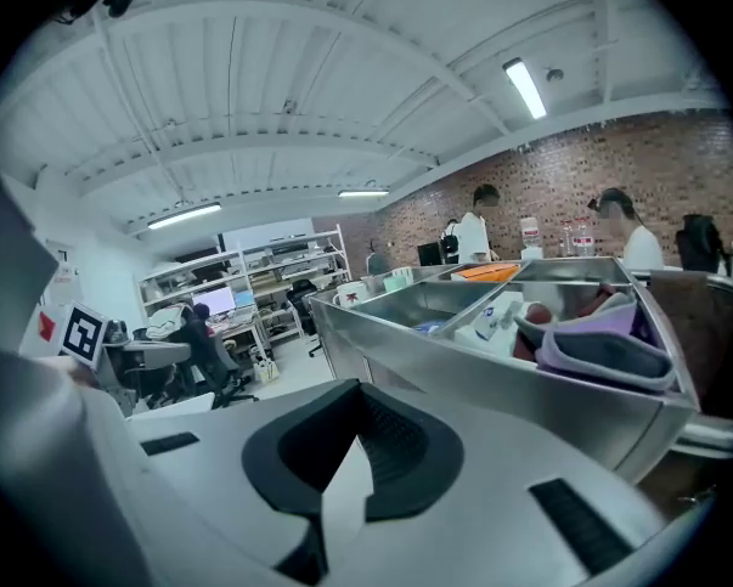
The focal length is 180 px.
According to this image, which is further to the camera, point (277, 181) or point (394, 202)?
point (394, 202)

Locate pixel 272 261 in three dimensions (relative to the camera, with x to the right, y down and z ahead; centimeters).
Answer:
(-177.1, -59.8, 320.1)

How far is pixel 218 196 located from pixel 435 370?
3920mm

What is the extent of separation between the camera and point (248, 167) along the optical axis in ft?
6.714

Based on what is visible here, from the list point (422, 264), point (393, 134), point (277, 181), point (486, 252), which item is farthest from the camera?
point (422, 264)

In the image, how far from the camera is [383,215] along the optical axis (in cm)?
494.3

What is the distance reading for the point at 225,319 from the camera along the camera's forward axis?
7.663 ft

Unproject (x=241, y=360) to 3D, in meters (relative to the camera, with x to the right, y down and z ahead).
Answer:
(-2.129, 1.156, 2.653)

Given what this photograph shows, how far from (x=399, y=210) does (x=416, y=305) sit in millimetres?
4571

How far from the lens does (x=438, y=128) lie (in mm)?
2117

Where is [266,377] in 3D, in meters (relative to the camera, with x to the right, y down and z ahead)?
(-1.203, 1.028, 1.944)

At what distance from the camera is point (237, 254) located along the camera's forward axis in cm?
280.7

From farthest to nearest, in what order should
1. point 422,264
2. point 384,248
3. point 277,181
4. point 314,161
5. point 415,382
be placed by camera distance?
point 384,248, point 422,264, point 277,181, point 314,161, point 415,382

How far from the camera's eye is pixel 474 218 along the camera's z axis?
4.156 ft

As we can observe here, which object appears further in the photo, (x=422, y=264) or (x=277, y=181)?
(x=422, y=264)

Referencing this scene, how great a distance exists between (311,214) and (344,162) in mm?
1530

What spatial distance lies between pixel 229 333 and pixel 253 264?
1527 millimetres

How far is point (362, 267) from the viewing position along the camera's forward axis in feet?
21.549

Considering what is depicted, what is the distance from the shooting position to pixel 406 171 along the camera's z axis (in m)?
3.635

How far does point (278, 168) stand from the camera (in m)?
2.375

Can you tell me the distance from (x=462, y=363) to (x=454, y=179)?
403.0 cm

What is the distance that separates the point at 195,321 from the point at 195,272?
11.733 ft

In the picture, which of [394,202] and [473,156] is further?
[394,202]
